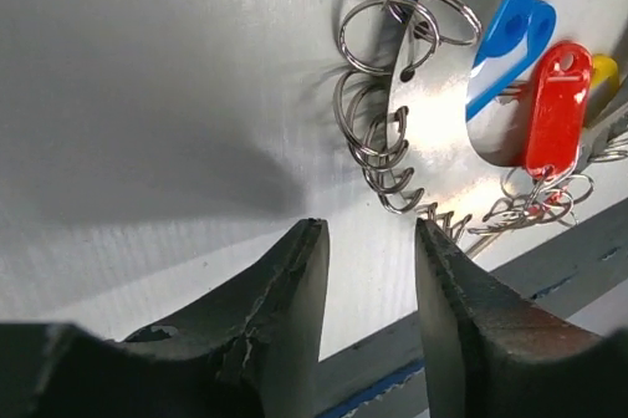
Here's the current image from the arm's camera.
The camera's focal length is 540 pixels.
Should the robot move its gripper left or right to line up with the red tag?
right
If the gripper were moved 3 cm forward, would its fingertips stop short of the red tag? Write 1 for yes and 0 for no.
1
